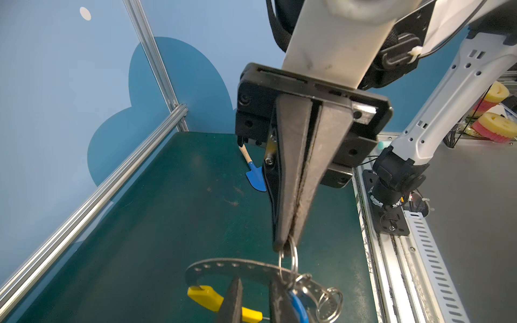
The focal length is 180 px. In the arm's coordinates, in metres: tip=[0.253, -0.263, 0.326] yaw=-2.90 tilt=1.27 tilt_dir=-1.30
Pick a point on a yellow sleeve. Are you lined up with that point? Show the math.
Yellow sleeve: pixel (212, 300)
Spot straight below the gripper: (255, 275)
Gap right in the image ≈ -0.026 m
Gap up in the image ≈ -0.006 m
Image right, in the arm's axes = (cos(yaw), sin(yaw)) = (cos(-2.90), sin(-2.90)) = (-0.971, -0.239)
Image up, in the arm's axes = (-sin(yaw), cos(yaw)) = (0.239, -0.971)
Move = gap right · image right + gap up · image up = -0.026 · (-0.971, -0.239) + (-0.006) · (0.239, -0.971) = (0.024, 0.012) m
Goal = tip + move = (0.253, -0.263) + (0.024, 0.012) = (0.277, -0.251) m
Distance to move = √(0.024² + 0.012²) = 0.027 m
Lined up (within 0.02 m)? 0.027 ≥ 0.02, so no
